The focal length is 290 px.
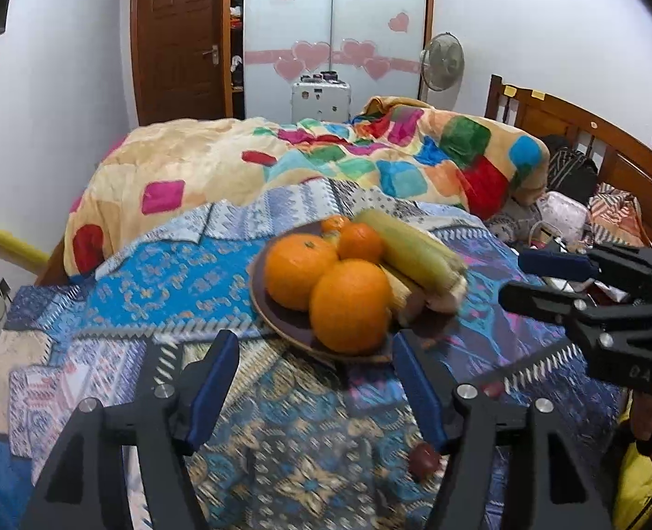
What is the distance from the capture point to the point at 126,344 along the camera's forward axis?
20.0 cm

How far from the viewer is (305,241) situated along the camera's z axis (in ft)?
0.728

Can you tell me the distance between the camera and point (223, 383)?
0.297 ft

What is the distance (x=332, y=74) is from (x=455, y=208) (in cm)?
148.1

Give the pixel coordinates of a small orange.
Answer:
[335,223]

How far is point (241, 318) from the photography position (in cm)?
23.3

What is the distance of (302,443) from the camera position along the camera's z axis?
15.3cm

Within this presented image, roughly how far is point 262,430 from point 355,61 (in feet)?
7.270

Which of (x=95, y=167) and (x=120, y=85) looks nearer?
(x=95, y=167)

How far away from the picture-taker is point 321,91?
1482 millimetres

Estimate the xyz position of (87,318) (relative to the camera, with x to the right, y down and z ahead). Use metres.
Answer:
(-0.250, 0.057, 0.216)

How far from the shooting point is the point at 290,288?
0.209 m

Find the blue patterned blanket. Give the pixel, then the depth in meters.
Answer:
[168, 283], 0.261 meters

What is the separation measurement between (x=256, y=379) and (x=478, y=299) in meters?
0.221

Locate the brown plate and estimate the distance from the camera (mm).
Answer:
(269,319), 210 mm

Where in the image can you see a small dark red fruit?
[424,460]

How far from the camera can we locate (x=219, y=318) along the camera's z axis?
23.1 centimetres

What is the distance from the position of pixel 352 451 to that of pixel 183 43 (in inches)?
110.12

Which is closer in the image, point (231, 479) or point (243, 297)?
point (231, 479)

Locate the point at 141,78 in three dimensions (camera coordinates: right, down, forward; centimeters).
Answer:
(-162.6, -165.9, 171.7)
